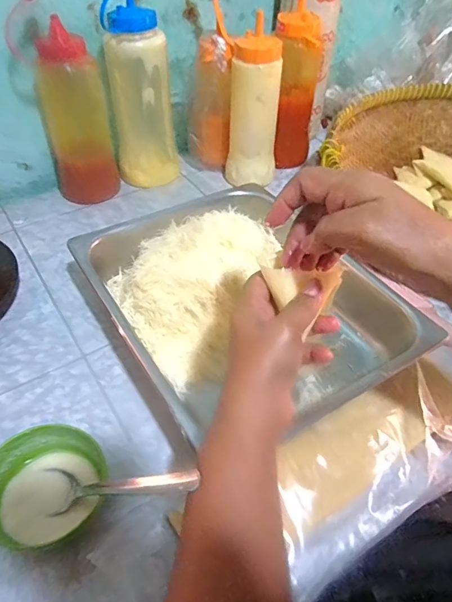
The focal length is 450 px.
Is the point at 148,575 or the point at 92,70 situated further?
the point at 92,70

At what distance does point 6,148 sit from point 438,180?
24.14 inches

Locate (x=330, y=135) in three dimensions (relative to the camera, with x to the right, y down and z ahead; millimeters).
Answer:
(136, -215, 598)

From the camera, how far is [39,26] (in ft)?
1.831

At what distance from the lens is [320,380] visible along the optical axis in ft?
1.476

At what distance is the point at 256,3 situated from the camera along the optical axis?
0.708m

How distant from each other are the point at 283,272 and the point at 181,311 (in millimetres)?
157

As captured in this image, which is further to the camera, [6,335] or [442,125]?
[442,125]

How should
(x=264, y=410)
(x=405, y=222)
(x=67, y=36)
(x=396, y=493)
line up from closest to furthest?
(x=405, y=222) → (x=264, y=410) → (x=396, y=493) → (x=67, y=36)

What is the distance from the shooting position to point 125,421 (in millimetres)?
413

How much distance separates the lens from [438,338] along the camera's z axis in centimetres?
41.3

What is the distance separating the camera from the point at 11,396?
16.74 inches

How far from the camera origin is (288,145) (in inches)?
29.01

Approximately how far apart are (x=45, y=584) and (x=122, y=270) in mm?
330

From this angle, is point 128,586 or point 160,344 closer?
point 128,586

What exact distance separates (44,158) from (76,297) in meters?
0.272

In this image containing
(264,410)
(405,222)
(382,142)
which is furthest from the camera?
(382,142)

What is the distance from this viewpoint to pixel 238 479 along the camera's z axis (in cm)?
27.3

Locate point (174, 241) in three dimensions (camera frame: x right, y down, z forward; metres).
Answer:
(-0.057, -0.066, 0.499)

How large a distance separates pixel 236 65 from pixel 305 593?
59.8 centimetres

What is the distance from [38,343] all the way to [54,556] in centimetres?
22.2

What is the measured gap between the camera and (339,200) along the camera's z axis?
0.288m

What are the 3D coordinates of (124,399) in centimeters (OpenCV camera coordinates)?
(-9.9, 9.6, 42.8)
